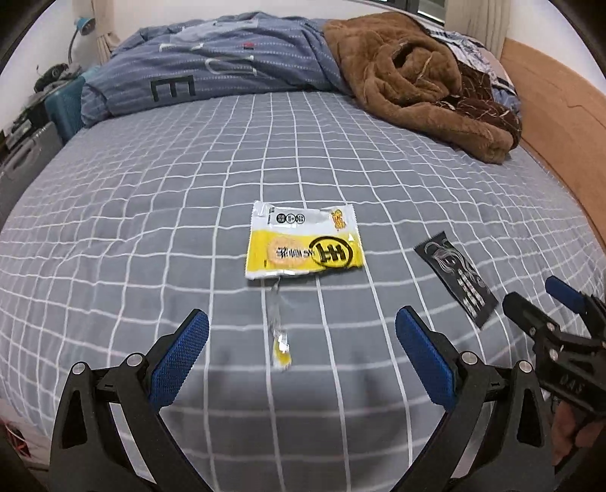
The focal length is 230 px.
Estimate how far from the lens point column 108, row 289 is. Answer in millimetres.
178 millimeters
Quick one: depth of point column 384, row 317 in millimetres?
186 millimeters
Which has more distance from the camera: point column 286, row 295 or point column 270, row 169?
point column 270, row 169
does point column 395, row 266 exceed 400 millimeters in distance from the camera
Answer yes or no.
no
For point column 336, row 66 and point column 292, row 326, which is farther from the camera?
point column 336, row 66
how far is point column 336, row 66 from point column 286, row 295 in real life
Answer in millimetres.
709 millimeters
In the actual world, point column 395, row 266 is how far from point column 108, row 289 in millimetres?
301 millimeters
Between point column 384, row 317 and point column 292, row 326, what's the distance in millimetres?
79 millimeters
